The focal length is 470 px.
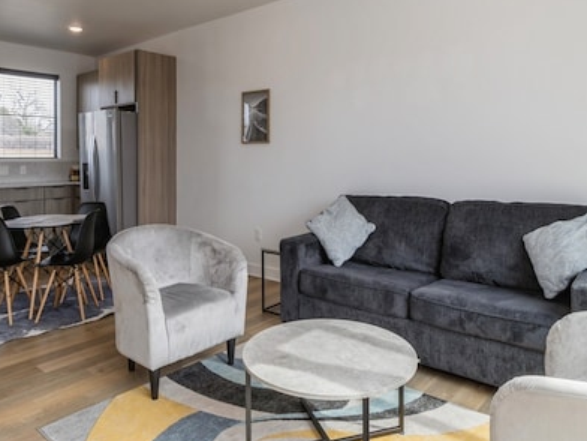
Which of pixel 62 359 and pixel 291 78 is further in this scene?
pixel 291 78

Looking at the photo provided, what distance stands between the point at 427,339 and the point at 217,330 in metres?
1.20

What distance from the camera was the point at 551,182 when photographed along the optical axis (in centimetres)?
305

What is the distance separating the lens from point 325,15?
4.06 metres

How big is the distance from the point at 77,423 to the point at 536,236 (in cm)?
257

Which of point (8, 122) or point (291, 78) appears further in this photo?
point (8, 122)

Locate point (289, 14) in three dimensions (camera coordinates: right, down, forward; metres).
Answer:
(-0.04, -1.91, 4.32)

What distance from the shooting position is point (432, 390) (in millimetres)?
2640

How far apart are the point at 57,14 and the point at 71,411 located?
4039mm

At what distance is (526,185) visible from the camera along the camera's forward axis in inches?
124

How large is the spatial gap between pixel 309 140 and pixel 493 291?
2184 millimetres

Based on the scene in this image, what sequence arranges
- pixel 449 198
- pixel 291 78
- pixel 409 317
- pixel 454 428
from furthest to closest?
pixel 291 78 → pixel 449 198 → pixel 409 317 → pixel 454 428

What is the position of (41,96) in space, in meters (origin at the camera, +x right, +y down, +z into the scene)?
(-3.41, -1.67, 6.29)

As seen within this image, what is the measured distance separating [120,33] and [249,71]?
193 centimetres

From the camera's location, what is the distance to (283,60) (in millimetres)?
4419

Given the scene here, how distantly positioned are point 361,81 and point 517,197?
1531mm

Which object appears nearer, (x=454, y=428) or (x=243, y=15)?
(x=454, y=428)

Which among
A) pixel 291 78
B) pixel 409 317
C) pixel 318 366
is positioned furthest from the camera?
pixel 291 78

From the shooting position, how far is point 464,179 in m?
3.42

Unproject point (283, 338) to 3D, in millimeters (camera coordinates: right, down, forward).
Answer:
(-45, 523, 2154)

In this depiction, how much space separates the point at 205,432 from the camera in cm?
222

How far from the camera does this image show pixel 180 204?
5.71 m

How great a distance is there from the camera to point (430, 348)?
2762 mm
